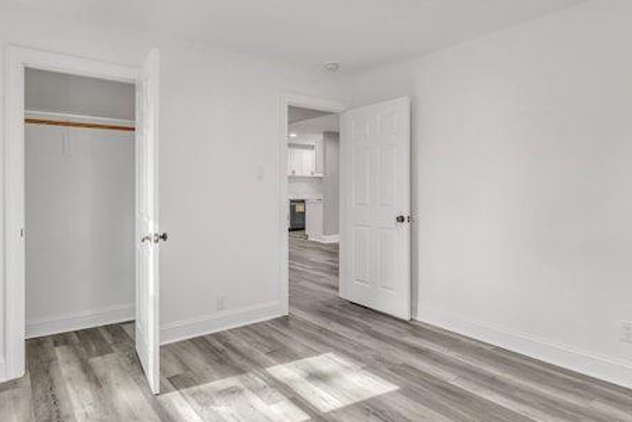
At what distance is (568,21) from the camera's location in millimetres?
2894

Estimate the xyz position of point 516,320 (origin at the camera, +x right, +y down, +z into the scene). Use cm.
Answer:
(150, 82, 326)

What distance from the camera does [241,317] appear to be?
11.8 ft

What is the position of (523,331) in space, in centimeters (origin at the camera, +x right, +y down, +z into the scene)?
(153, 90, 322)

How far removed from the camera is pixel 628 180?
2.72 metres

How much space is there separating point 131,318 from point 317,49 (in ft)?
9.89

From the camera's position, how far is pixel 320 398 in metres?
2.42

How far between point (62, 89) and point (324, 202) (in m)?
5.91

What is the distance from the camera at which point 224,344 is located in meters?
3.16

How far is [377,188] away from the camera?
4.05 meters

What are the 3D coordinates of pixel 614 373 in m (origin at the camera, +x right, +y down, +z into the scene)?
(1.87, 1.03, 2.81)

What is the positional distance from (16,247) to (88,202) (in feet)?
3.24

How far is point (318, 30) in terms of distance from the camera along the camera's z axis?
122 inches

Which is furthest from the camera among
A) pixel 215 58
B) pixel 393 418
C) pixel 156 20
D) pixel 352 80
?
pixel 352 80

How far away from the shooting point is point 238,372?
2699 millimetres

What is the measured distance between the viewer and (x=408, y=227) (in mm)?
3832

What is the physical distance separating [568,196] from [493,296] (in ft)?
3.10

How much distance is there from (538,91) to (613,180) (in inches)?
30.9

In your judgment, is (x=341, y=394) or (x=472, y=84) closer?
(x=341, y=394)

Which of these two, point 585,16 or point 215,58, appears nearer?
point 585,16

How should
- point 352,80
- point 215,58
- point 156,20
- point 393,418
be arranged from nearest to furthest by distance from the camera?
point 393,418 → point 156,20 → point 215,58 → point 352,80

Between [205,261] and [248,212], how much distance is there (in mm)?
604
